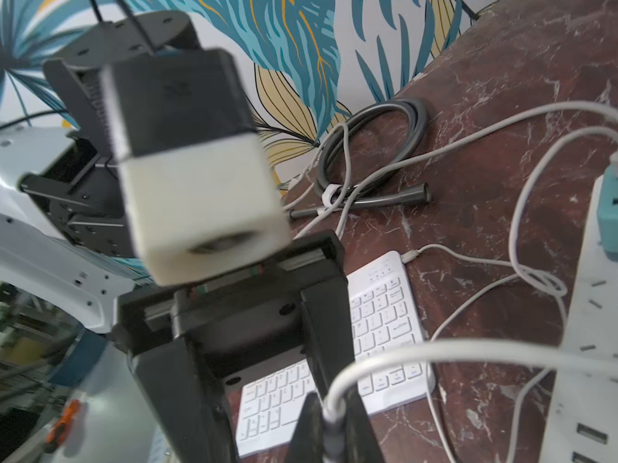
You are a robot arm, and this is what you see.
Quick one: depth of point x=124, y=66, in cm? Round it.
~7 cm
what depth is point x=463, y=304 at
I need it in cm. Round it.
~26 cm
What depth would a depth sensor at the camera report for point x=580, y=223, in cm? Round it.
~23 cm
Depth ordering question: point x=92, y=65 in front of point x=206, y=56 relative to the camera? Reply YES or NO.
NO
